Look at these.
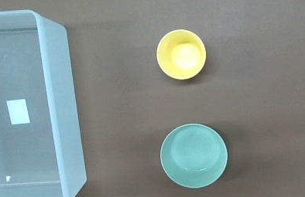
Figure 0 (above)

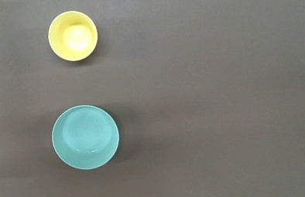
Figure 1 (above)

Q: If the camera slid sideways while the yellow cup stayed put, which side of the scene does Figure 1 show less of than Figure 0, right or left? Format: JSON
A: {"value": "left"}
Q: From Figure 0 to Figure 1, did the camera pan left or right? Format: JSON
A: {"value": "right"}
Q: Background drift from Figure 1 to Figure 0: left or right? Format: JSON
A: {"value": "right"}
